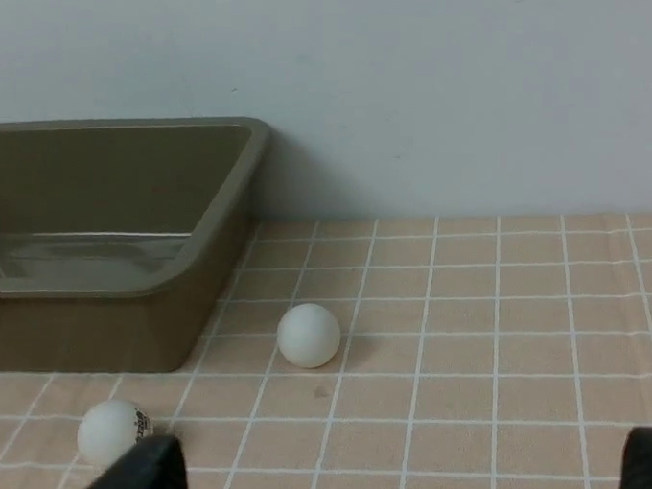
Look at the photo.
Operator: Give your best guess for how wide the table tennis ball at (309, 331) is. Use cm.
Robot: 3.8 cm
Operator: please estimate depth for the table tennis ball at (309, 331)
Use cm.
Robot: 52.8 cm
